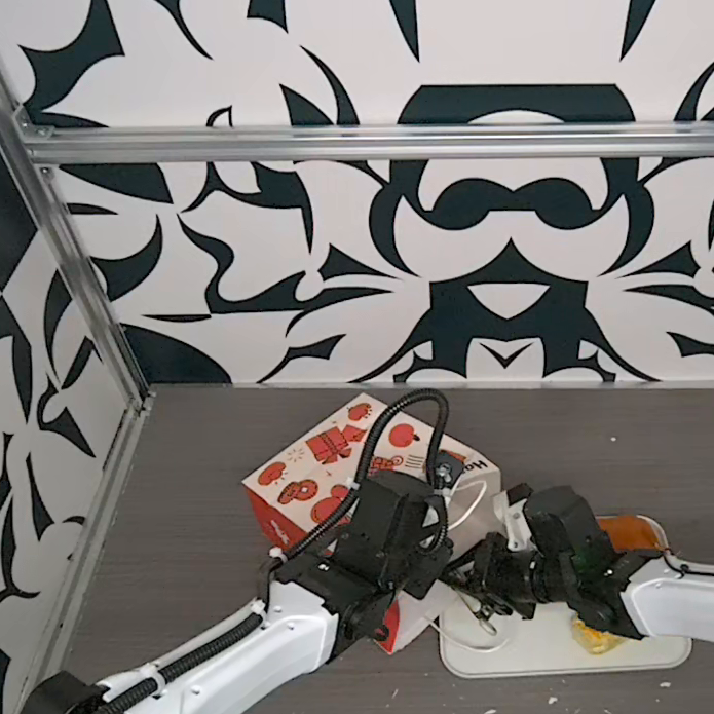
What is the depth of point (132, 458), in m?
1.193
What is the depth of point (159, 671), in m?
0.476
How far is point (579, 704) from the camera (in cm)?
90.4
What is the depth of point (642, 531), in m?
1.028
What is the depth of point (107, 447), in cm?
122.1
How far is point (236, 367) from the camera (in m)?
1.257
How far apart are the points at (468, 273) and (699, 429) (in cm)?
43.3
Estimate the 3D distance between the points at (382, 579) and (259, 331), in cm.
64.8
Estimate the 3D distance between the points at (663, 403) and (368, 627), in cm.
76.1
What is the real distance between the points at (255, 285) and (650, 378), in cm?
63.6
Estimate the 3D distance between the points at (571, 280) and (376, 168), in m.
0.323
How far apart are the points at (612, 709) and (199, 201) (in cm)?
83.0
